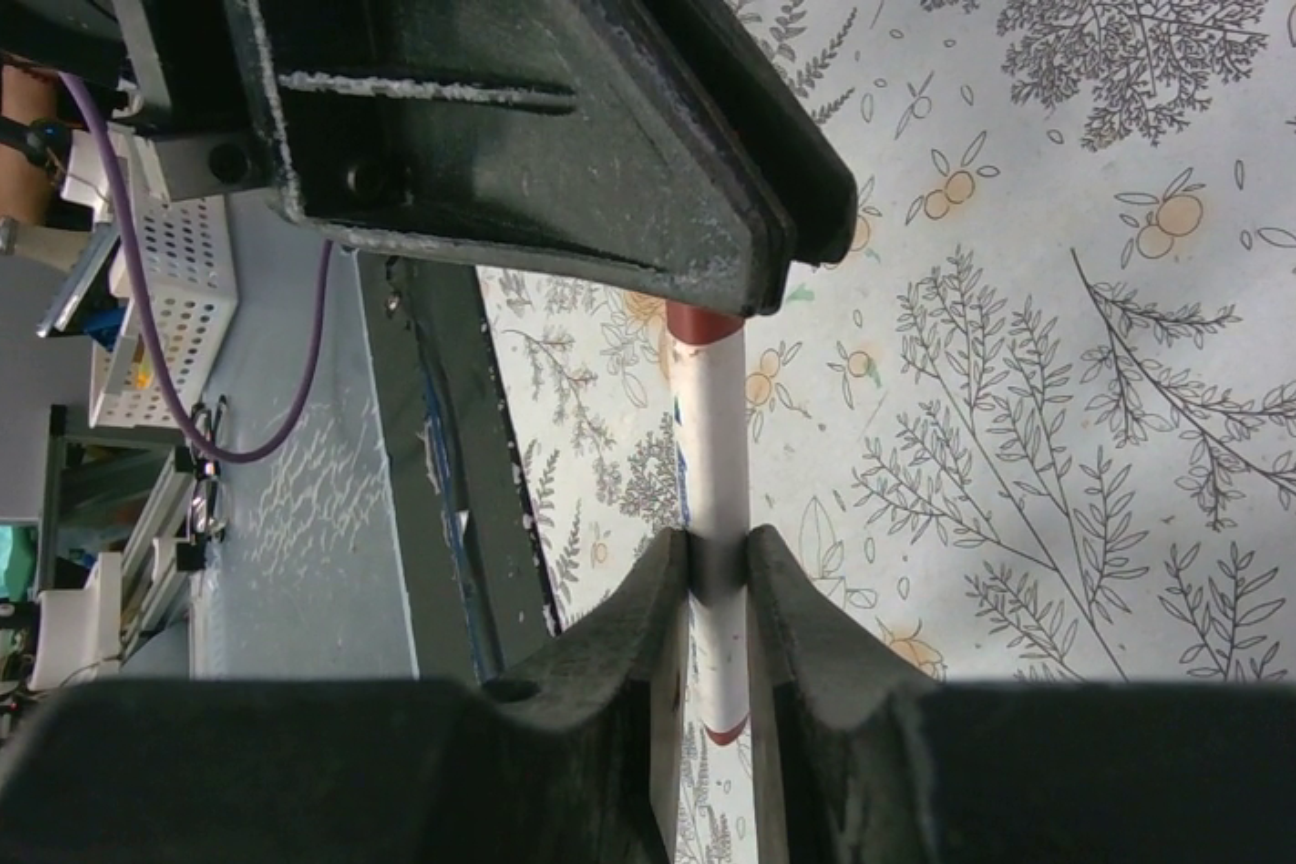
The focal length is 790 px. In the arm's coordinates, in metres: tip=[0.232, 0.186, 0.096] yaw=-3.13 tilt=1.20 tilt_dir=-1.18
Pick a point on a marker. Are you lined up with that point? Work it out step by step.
Marker: pixel (706, 332)
Where the gripper would land if lowered vertically: (958, 553)
Offset right in the picture ≈ 0.015 m, after correcting for the viewing angle (in raw pixels, the point is left of the landing spot)
Offset up in the picture ≈ 0.034 m
Picture right, in the arm's axes = (cos(yaw), sin(yaw)) = (cos(-3.13), sin(-3.13)) = (-1.000, -0.012)
Picture up, in the arm's axes = (-sin(yaw), cos(yaw)) = (0.012, -1.000)
Move = offset right * picture right + offset up * picture up = 0.015 * (-1.000, -0.012) + 0.034 * (0.012, -1.000) = (-0.015, -0.034) m
Target = tip + move = (0.232, 0.186) + (-0.015, -0.034) = (0.217, 0.152) m
Length of the move = sqrt((-0.015)^2 + (-0.034)^2) = 0.037 m
Lined up (within 0.02 m)? 0.037 >= 0.02, so no
